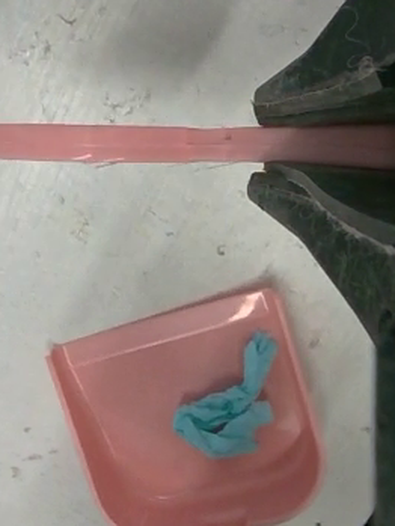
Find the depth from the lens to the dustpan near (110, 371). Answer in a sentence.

The image puts the dustpan near (110, 371) at a depth of 16.5 inches.

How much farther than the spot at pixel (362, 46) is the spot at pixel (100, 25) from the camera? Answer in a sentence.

The front-to-back separation from the spot at pixel (362, 46) back to the spot at pixel (100, 25) is 10.0 inches.

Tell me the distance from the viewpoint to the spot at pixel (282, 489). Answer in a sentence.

The distance from the camera to the spot at pixel (282, 489) is 17.0 inches.

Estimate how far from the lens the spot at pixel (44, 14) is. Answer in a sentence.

The scene depth at the spot at pixel (44, 14) is 13.1 inches.

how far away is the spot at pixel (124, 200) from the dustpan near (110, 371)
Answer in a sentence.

The distance separating the dustpan near (110, 371) and the spot at pixel (124, 200) is roughly 4.3 inches.

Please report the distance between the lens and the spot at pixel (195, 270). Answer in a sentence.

Seen from the camera, the spot at pixel (195, 270) lies at a depth of 15.5 inches.

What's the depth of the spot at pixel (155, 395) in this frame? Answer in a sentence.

The range from the camera to the spot at pixel (155, 395) is 16.8 inches.

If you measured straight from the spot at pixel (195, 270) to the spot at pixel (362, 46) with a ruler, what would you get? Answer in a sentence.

The estimated distance from the spot at pixel (362, 46) to the spot at pixel (195, 270) is 12.4 inches.

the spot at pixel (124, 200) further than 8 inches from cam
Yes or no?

yes

